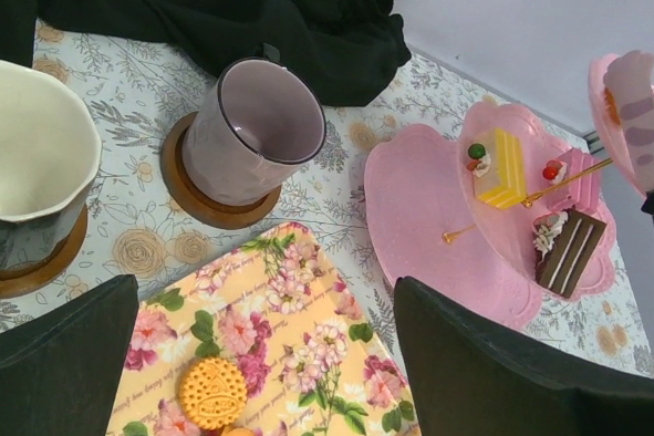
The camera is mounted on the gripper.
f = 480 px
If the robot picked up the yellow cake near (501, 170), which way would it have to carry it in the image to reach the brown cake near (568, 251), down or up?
down
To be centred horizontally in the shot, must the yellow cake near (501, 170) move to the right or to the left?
left
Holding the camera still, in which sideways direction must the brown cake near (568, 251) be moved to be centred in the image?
left
